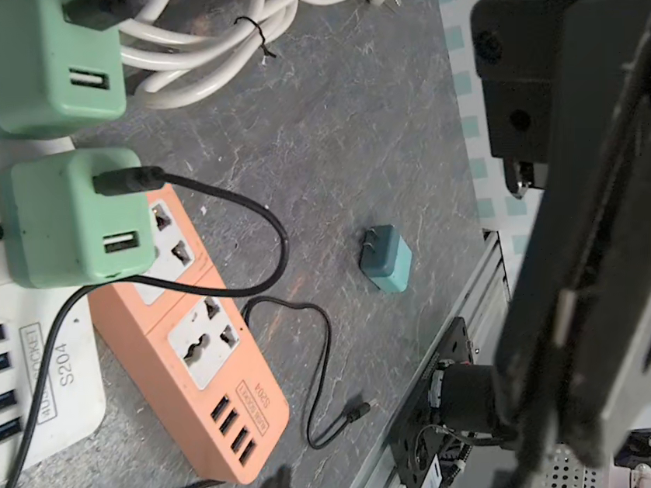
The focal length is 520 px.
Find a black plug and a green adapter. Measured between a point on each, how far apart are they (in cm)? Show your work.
Black plug: pixel (122, 180), depth ≈ 16.1 cm
Green adapter: pixel (49, 73), depth ≈ 15.5 cm
Gap across the image ≈ 3.5 cm
Depth gap = 16.1 − 15.5 = 0.6 cm
Distance = √(gap across the image² + depth gap²) = √(3.5² + 0.6²) = 3.6 cm
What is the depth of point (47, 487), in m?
0.212
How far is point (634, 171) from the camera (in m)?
0.087
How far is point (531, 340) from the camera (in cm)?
8.1
